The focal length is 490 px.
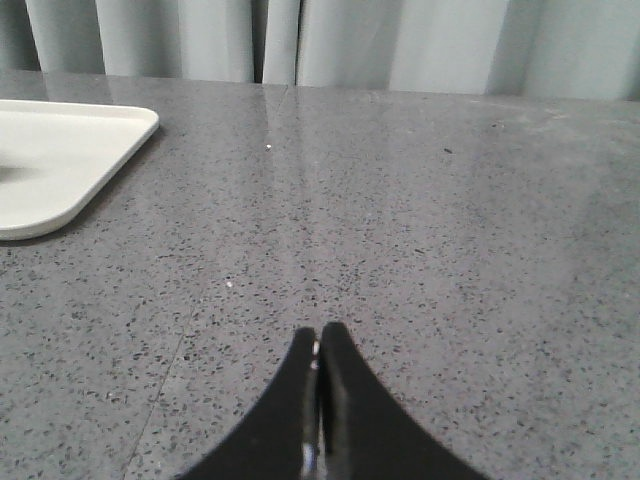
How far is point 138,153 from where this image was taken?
41.5 centimetres

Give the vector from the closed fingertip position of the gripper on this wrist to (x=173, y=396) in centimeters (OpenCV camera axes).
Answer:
(-6.2, 3.8, 8.9)

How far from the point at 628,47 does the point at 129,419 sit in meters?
0.656

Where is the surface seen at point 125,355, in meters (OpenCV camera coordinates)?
(-0.086, 0.057, 0.224)

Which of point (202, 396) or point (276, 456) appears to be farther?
point (202, 396)

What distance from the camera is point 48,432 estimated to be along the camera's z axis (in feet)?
0.621

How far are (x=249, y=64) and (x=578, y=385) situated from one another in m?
0.527

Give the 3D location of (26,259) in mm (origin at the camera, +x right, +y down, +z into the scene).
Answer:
(-166, 18, 283)

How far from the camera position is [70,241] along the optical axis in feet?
0.983

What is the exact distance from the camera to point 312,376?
8.8 cm

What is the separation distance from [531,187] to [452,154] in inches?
3.08

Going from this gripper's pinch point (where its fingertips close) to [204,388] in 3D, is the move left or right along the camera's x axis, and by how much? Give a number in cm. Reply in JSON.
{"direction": "left", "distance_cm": 5.1}

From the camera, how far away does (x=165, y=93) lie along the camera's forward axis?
22.18 inches

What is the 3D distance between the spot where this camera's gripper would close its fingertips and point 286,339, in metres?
0.122

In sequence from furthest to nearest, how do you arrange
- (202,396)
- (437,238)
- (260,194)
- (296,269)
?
(260,194) > (437,238) > (296,269) > (202,396)

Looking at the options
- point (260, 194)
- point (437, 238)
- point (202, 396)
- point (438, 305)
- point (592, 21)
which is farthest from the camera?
point (592, 21)

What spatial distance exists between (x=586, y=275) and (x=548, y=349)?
0.254 ft

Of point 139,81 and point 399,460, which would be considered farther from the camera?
point 139,81

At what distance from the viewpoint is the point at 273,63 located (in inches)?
24.08

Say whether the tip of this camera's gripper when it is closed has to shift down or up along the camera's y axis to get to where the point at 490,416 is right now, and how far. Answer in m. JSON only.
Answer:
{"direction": "down", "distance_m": 0.045}

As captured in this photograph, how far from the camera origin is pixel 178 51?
636 mm

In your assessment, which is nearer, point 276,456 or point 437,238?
point 276,456

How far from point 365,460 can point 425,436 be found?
1.1 cm

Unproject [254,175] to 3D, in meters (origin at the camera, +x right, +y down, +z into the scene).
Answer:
(-0.049, -0.042, 0.389)

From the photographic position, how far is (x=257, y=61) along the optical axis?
2.058 ft

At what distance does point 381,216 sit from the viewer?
1.117ft

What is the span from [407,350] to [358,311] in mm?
34
